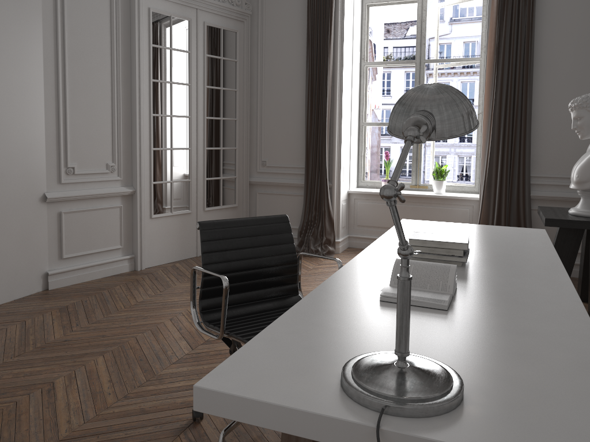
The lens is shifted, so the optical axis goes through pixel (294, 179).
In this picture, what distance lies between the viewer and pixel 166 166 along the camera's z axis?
5.14 metres

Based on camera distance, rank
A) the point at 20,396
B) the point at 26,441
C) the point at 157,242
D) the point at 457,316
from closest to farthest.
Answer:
the point at 457,316, the point at 26,441, the point at 20,396, the point at 157,242

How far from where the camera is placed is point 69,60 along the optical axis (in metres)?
4.32

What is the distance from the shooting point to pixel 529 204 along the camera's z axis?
4.98 metres

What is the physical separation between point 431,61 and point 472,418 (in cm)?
539

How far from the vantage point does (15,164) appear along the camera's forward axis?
3946mm

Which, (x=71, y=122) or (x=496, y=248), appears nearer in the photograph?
(x=496, y=248)

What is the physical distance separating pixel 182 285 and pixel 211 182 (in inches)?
57.9

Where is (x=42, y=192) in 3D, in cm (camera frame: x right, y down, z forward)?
(-208, 11, 420)

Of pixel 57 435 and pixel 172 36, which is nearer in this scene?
pixel 57 435

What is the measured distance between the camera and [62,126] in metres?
4.30

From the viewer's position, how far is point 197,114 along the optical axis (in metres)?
5.40

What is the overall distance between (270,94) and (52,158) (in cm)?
260

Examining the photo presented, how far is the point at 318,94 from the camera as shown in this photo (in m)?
5.70

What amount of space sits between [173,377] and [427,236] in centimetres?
155

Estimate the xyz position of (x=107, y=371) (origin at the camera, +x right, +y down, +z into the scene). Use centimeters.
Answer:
(-104, 106, 281)

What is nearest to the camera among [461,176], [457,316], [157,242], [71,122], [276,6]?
[457,316]

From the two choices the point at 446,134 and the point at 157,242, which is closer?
the point at 446,134

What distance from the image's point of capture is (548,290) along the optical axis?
1898 mm

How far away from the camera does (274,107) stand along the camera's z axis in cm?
599

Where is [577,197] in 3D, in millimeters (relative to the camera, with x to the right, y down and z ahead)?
(2681, 165, 4831)

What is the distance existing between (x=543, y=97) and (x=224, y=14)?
11.2 ft

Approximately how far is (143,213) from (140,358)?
2.16 m
